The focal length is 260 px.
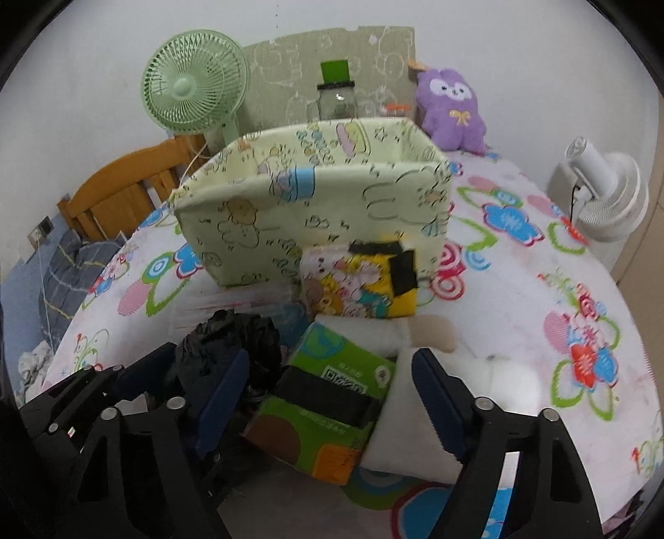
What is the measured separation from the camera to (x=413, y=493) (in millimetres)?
96

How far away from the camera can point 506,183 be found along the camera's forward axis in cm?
30.6

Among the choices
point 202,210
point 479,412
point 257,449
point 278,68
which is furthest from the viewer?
point 278,68

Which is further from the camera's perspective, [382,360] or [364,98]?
[364,98]

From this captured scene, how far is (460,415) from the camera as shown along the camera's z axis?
0.07 metres

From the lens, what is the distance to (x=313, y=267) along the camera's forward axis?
0.16 meters

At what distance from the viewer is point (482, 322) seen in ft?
0.53

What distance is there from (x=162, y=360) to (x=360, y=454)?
0.419ft

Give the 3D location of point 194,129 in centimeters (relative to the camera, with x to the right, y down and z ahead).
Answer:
(-25.4, -29.1, 36.7)

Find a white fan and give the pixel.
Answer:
[610, 194]

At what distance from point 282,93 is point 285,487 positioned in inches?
27.08

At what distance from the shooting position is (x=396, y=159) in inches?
10.02

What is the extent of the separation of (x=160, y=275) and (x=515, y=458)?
14.21 inches

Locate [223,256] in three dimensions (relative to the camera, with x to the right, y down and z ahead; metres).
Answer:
(-0.084, -0.022, 0.188)

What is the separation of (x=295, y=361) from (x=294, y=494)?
79 mm

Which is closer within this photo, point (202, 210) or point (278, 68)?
point (202, 210)

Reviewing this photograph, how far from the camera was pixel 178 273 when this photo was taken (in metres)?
0.26

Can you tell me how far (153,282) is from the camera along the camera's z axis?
253 mm
